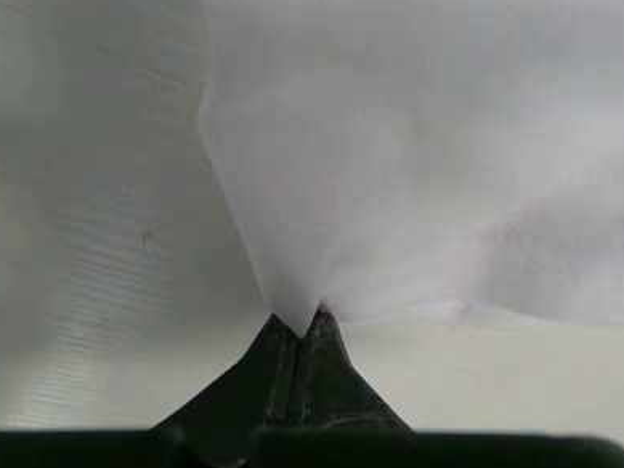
pixel (425, 167) distance from lens:
0.13 m.
closest to lens, pixel (34, 398) or pixel (278, 191):
Pixel (278, 191).
pixel (244, 395)/pixel (215, 140) closer to camera:
Pixel (244, 395).
camera depth of the white cloth at (501, 88):
0.12 m.
range to pixel (231, 47):
0.11 m.
estimated depth of pixel (326, 4):
0.10 m.
